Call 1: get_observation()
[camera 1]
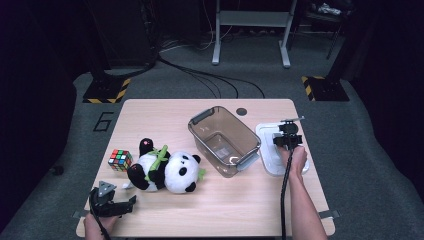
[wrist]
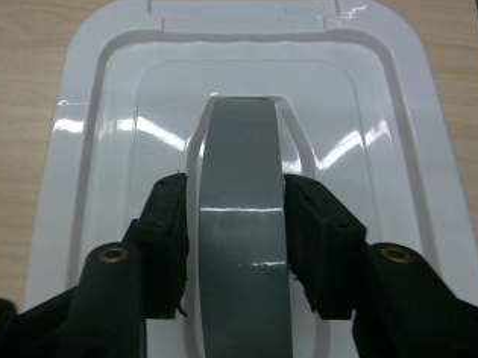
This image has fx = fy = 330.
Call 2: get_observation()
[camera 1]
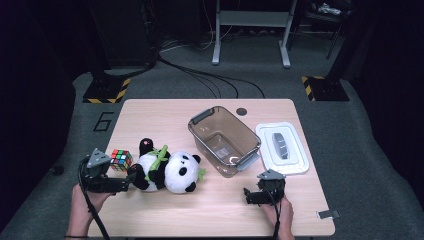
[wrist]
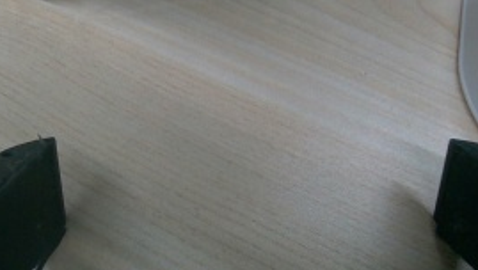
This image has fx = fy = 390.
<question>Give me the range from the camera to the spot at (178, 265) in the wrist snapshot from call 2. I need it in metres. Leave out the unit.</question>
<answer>0.092</answer>
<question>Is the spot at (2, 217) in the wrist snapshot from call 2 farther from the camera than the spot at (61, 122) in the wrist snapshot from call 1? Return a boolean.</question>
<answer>false</answer>
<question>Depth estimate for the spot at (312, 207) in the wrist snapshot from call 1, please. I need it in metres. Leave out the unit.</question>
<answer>0.085</answer>
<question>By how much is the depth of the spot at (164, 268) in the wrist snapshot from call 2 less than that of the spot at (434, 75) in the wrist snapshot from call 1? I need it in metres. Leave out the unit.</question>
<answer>0.080</answer>
